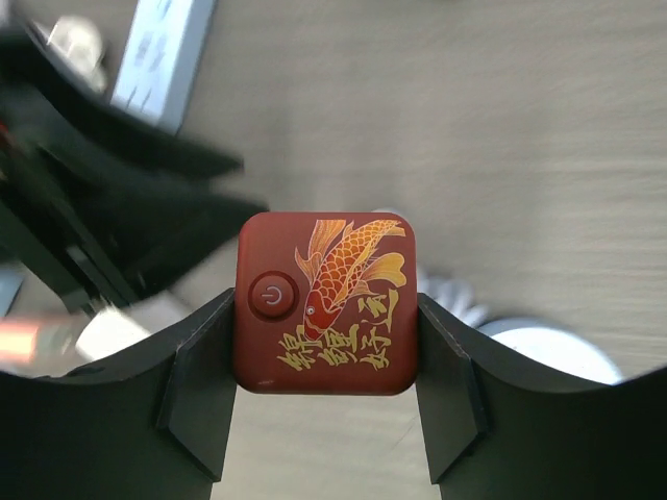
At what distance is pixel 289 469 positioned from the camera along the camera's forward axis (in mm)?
292

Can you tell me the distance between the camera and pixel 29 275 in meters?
0.346

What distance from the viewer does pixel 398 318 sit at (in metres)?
0.118

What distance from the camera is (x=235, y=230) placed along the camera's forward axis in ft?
0.696

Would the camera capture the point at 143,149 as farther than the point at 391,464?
No

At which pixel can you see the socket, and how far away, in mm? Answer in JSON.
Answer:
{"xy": [325, 302], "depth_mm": 119}

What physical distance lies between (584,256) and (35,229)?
0.942 feet

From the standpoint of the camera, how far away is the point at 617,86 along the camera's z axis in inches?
9.88

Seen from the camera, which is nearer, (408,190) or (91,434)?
(91,434)

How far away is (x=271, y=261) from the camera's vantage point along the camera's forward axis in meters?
0.124

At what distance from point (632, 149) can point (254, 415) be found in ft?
1.009

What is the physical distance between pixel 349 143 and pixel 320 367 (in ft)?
0.668

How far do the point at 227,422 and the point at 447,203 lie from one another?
0.662 feet

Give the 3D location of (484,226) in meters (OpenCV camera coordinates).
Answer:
(0.098, -0.015, 0.267)

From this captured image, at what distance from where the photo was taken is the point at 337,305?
119mm

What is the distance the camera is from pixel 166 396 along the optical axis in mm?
80

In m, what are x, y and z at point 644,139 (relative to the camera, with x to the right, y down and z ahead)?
(0.189, -0.068, 0.247)

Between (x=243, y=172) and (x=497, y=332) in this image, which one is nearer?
(x=497, y=332)
